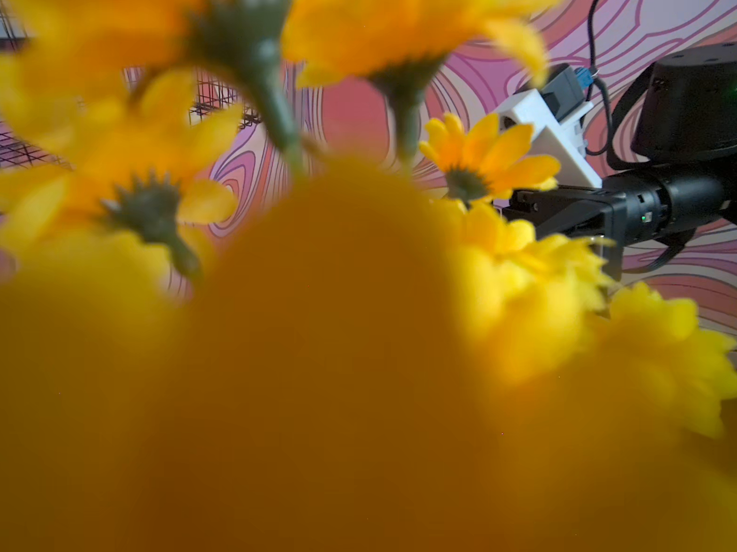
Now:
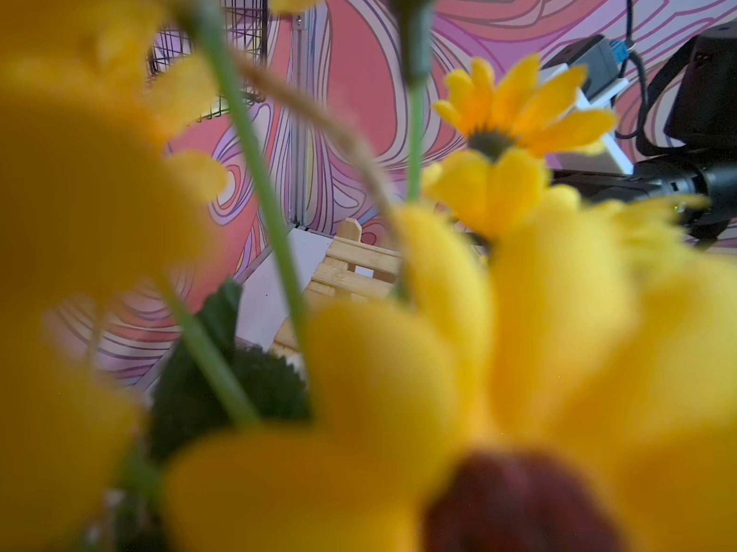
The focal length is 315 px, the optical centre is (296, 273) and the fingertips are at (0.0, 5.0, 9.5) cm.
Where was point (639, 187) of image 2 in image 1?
[605, 200]
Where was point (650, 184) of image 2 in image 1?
[615, 198]
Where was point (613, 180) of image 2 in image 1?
[583, 193]
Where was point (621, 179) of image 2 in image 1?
[591, 192]
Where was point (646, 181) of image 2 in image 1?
[612, 195]
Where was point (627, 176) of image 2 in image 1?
[596, 190]
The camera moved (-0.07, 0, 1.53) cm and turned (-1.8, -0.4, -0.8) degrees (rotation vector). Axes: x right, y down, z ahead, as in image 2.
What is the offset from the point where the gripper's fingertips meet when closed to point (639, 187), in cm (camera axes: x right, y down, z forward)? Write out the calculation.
In image 1: (605, 200)
Lens distortion: small
Without the rotation = (605, 200) rotated by (1.8, 0.4, 0.8) degrees = (613, 193)
Disparity in x = 613 - 639 = -26 px
Pixels from centre = 613 - 296 = 317 px
Depth = (focal length * move right - pixels from centre * move ahead) / disparity = (315 * (-0.07) - 317 * 1.53) / (-26) = (-22.05 - 485.01) / (-26) = -507.06 / (-26) = 19.5 cm
Right of the camera ~ 21.3 cm
Down from the camera ~ -5.1 cm
From the fingertips = (right, down, depth) - fingertips = (21.3, -5.1, 19.5) - (0.0, 5.0, 9.5) = (21.3, -10.1, 10.0) cm
Between the fingers? no
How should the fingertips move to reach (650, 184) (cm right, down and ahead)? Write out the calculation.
In image 1: (615, 198)
Lens distortion: small
Without the rotation = (615, 198) rotated by (1.8, 0.4, 0.8) degrees = (623, 191)
Disparity in x = 623 - 650 = -27 px
Pixels from centre = 623 - 296 = 327 px
Depth = (focal length * move right - pixels from centre * move ahead) / disparity = (315 * (-0.07) - 327 * 1.53) / (-27) = (-22.05 - 500.31) / (-27) = -522.36 / (-27) = 19.3 cm
Right of the camera ~ 21.8 cm
Down from the camera ~ -5.1 cm
From the fingertips = (right, down, depth) - fingertips = (21.8, -5.1, 19.3) - (0.0, 5.0, 9.5) = (21.8, -10.1, 9.8) cm
Between the fingers? no
